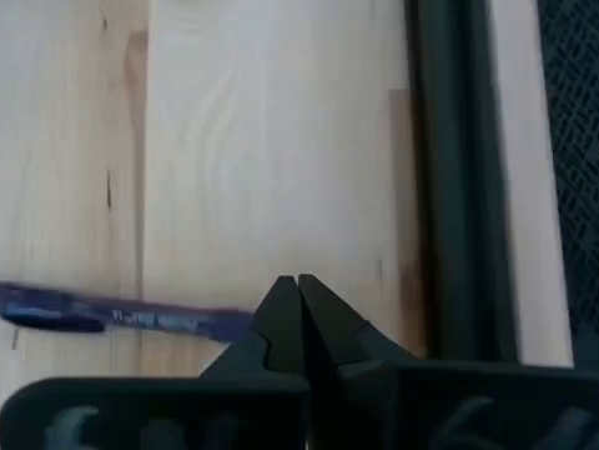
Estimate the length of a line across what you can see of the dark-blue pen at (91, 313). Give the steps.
Physical size ≈ 1.2 cm
Edges: (90, 331), (94, 295)
Apparent size = √((94 - 90)² + (331 - 295)²) = 36 px
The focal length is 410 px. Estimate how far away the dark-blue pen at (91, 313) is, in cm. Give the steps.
Depth = focal length · physical size / apparent size = 410 · 1.2 / 36 = 13.7 cm
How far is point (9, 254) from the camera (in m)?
0.145
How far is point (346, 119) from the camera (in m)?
0.143
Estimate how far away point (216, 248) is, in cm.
14.0
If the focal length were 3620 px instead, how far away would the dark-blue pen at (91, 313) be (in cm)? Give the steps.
Depth = focal length · physical size / apparent size = 3620 · 1.2 / 36 = 120.7 cm
